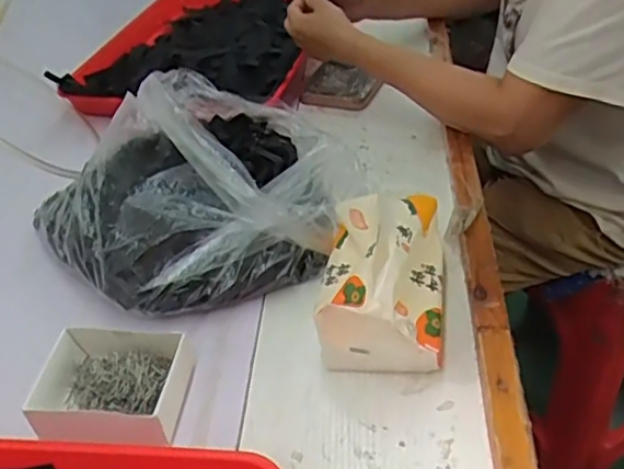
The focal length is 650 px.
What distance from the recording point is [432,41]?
0.897 m

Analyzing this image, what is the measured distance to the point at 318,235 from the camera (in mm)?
571

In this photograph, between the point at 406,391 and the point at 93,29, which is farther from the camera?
the point at 93,29

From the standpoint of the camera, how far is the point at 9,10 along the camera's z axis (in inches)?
48.03

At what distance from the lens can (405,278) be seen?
0.513 m

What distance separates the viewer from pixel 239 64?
0.863m

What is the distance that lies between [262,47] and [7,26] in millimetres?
578

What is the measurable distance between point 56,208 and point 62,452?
0.281 metres

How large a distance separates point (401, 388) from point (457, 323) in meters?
0.075

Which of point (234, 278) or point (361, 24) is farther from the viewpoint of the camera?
point (361, 24)

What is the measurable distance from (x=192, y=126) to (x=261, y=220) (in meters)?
0.110

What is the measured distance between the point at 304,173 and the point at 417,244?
141 millimetres

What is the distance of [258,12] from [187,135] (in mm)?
510

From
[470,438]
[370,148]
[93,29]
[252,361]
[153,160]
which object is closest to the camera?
[470,438]

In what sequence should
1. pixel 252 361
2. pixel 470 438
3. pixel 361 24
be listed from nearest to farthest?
pixel 470 438 < pixel 252 361 < pixel 361 24

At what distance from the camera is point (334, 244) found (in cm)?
57.6

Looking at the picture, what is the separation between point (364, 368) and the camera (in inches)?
19.60

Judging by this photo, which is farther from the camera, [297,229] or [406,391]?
[297,229]

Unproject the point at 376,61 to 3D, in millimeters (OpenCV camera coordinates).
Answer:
(71, -191, 719)

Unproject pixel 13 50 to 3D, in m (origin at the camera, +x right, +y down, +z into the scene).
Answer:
(-0.561, -0.345, 1.221)

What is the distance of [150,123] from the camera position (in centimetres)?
59.6

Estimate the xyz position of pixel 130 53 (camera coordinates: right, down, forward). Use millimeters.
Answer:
(-266, -266, 954)

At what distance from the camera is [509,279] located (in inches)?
32.69
